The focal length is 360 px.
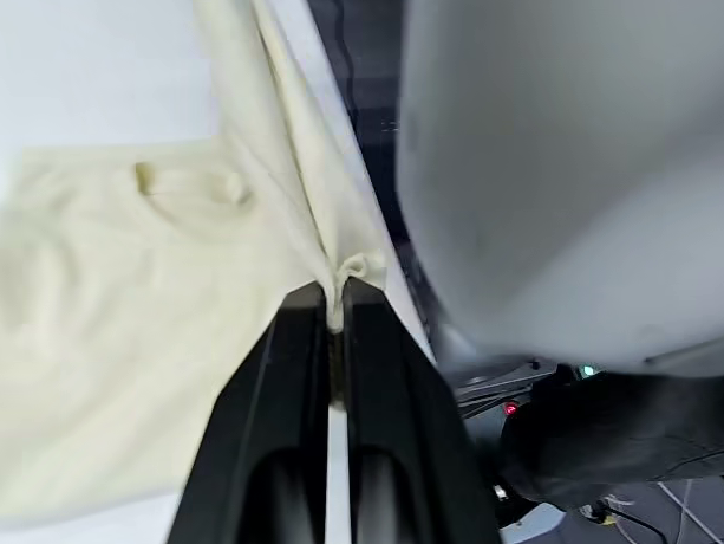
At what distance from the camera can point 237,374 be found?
65 mm

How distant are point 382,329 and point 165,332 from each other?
18.1cm

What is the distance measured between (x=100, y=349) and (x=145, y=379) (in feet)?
0.103

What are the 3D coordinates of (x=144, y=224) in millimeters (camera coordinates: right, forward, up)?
(-139, 230, 30)

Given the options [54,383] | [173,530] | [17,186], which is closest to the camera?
[173,530]

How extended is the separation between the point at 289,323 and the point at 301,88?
71 mm

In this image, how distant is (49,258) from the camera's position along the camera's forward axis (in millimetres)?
212

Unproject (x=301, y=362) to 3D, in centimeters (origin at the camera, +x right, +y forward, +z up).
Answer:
(-1.1, 6.5, -1.7)

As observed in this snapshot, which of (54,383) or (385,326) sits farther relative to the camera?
(54,383)

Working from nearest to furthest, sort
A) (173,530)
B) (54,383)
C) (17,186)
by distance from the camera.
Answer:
(173,530) < (54,383) < (17,186)

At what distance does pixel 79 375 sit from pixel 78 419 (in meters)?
0.023

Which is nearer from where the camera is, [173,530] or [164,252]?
[173,530]

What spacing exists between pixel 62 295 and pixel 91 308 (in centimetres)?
1.8

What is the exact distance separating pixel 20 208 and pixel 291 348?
26.4 centimetres

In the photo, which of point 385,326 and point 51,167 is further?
point 51,167

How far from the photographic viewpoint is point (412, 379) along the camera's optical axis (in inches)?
2.42

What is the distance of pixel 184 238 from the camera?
9.15 inches

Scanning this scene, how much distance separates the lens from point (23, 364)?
0.186 m

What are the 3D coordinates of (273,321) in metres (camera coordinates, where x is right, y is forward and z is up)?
(-0.018, 0.074, -0.010)

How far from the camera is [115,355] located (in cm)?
19.6

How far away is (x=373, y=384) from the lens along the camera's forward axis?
0.198ft

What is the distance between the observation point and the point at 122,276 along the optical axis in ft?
0.713

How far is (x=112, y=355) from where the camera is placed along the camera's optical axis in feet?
0.641
